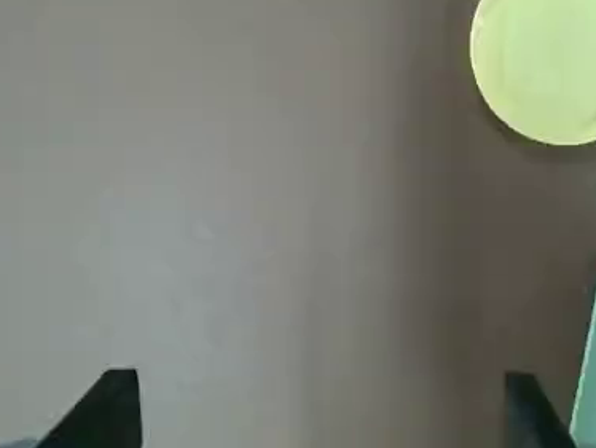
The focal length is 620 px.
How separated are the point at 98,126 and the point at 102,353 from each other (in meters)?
0.217

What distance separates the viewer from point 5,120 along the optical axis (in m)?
0.595

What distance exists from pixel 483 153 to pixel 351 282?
0.178 m

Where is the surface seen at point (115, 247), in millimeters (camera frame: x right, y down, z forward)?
(-171, 22, 608)

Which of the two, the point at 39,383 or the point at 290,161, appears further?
the point at 39,383

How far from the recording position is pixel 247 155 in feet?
1.932

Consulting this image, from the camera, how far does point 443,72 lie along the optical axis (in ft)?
1.865

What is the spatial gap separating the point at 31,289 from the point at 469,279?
0.420m

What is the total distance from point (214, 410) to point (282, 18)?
0.384 metres

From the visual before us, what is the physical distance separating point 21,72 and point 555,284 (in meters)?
0.547

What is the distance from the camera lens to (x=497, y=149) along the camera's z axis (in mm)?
577

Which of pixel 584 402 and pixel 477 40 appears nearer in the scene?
pixel 477 40

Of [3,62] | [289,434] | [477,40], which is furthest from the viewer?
[289,434]

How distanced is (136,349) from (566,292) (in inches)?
16.69

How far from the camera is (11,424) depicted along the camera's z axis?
641 millimetres

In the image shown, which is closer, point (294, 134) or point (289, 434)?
point (294, 134)

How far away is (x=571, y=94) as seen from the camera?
0.561 m

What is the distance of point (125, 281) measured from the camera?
2.011 feet

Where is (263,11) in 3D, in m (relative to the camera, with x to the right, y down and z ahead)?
(-0.031, -0.197, 0.568)

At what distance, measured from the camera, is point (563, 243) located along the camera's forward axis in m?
0.587

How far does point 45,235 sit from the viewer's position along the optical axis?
61.0 cm

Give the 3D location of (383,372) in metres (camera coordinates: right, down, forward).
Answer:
(0.085, 0.146, 0.615)

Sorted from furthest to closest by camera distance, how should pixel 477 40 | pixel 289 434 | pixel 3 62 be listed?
pixel 289 434, pixel 3 62, pixel 477 40
